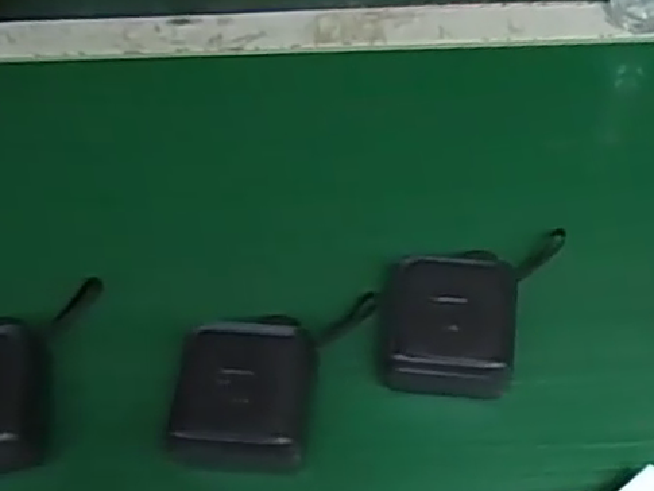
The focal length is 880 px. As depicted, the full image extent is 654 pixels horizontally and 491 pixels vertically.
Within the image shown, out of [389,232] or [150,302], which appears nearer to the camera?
[150,302]

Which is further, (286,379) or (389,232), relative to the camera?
(389,232)

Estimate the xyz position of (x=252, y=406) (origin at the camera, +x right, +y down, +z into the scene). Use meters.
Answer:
(-0.048, 0.108, 0.606)

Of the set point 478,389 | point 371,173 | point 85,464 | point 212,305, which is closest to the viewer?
point 478,389

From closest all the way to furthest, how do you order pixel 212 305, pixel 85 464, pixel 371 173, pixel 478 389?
pixel 478 389 → pixel 85 464 → pixel 212 305 → pixel 371 173

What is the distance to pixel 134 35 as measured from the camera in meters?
0.803

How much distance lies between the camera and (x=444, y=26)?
772mm

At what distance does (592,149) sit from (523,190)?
8.2 centimetres

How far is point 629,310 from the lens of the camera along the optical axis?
869mm

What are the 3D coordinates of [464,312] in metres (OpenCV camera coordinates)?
(0.095, 0.046, 0.602)

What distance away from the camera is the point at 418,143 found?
86.6 centimetres

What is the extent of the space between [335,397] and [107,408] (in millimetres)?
173

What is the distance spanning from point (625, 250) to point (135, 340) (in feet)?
1.591

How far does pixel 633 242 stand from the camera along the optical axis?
87.5 cm

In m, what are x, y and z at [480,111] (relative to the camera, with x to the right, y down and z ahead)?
(0.153, -0.134, 0.869)

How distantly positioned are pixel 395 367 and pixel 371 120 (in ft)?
1.030

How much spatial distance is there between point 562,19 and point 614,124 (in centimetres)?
14.5

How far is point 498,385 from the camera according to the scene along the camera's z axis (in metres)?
0.607

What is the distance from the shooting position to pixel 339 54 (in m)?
0.812

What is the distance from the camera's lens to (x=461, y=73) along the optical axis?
86.0 centimetres

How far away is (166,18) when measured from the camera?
0.808 meters

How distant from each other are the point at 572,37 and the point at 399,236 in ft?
0.826

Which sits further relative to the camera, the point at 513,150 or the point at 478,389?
the point at 513,150
